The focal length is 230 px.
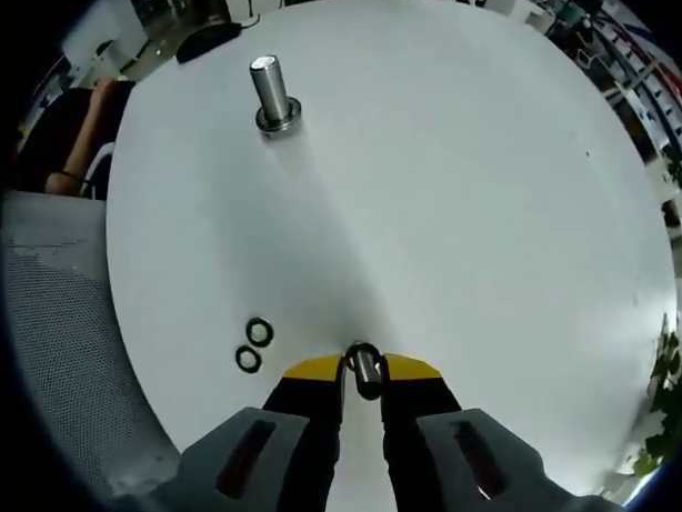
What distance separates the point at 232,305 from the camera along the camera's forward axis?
0.136 metres

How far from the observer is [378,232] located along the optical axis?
0.469ft

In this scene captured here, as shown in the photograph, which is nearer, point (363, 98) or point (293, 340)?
point (293, 340)

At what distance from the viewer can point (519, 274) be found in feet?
0.445

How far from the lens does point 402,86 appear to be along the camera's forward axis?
16.9 centimetres

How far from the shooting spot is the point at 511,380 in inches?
4.76

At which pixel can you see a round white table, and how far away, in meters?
(448, 210), 0.145 meters

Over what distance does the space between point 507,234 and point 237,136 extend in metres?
0.224

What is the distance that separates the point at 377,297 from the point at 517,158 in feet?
0.583

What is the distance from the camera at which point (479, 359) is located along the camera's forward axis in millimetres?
126

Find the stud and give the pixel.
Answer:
(270,92)

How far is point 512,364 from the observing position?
0.123 meters

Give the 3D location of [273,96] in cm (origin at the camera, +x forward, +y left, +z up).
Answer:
(12.3, 4.5, 10.4)

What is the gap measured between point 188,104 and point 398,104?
0.715 feet

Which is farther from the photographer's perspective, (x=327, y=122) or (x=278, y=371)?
(x=327, y=122)

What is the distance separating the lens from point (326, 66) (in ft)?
0.578

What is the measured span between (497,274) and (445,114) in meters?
0.139

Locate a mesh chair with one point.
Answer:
(59,353)

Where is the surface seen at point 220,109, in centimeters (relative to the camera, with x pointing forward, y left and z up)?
(16.9, 11.6, 13.7)

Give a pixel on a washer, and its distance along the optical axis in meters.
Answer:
[363,350], 0.122 meters

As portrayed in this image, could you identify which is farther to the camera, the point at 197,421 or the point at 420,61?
the point at 420,61
